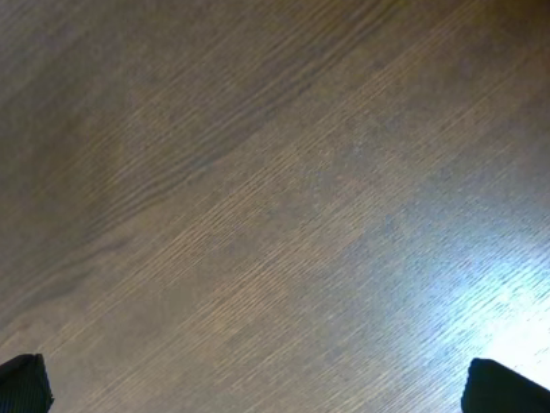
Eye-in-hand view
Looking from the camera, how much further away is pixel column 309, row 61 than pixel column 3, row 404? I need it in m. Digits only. 0.227
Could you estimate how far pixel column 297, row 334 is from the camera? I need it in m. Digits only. 0.302
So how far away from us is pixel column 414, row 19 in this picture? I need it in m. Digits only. 0.302
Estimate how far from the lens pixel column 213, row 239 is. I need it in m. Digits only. 0.302
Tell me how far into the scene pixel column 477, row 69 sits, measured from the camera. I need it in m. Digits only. 0.302
